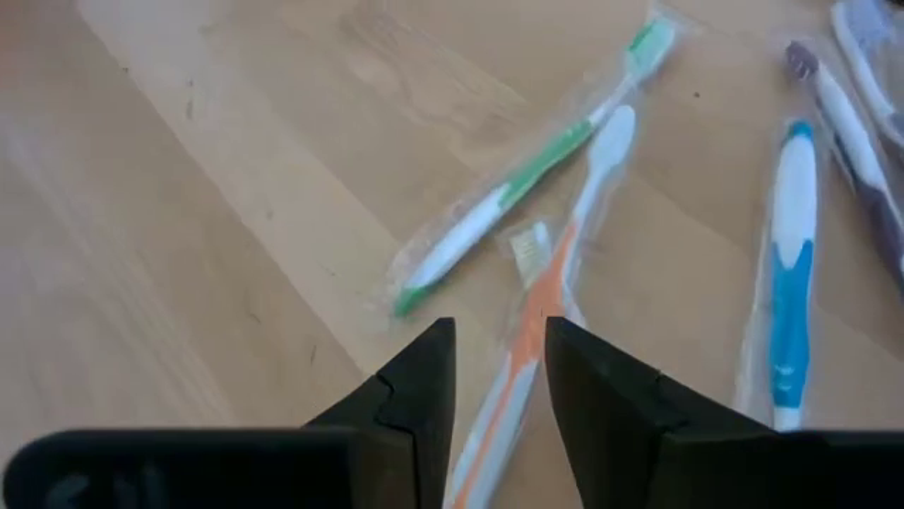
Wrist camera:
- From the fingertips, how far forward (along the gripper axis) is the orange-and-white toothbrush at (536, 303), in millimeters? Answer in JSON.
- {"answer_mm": 64}
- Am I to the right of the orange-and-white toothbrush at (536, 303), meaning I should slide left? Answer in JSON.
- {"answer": false}
